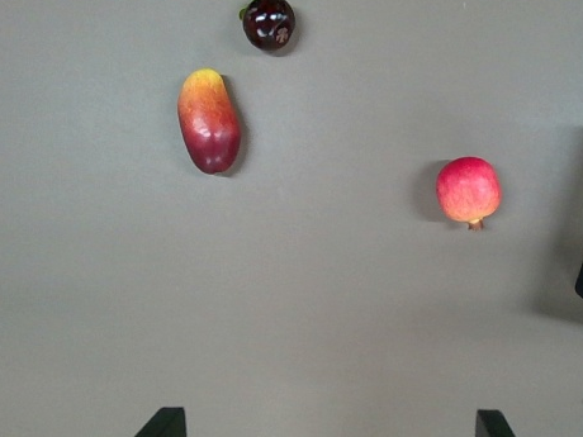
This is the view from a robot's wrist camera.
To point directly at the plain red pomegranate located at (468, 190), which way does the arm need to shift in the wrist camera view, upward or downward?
up
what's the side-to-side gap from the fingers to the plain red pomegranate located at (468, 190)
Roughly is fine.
131 mm right
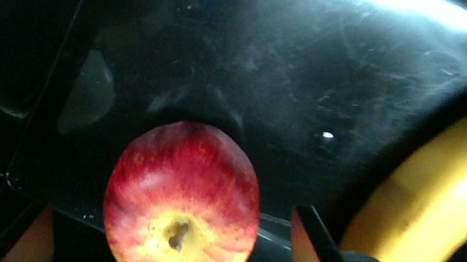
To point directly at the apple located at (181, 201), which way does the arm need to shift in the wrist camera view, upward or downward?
up
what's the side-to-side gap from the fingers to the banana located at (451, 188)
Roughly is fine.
127 mm right
